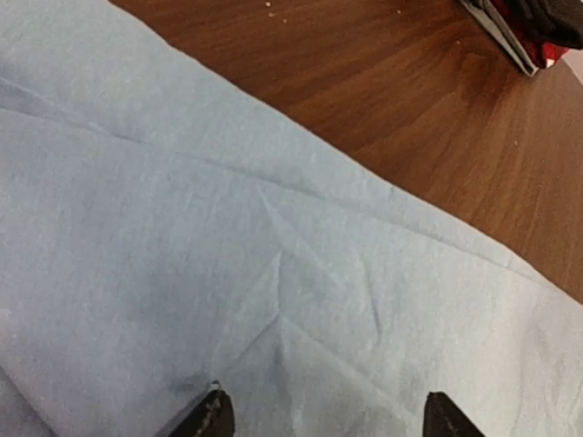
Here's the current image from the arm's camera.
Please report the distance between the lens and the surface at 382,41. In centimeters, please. Around 21.1 cm.
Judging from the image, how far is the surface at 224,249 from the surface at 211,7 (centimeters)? The distance is about 11.4 cm.
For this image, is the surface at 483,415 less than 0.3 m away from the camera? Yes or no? Yes.
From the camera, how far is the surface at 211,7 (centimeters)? Depth: 16.1 cm.
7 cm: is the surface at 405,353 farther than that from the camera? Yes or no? Yes.
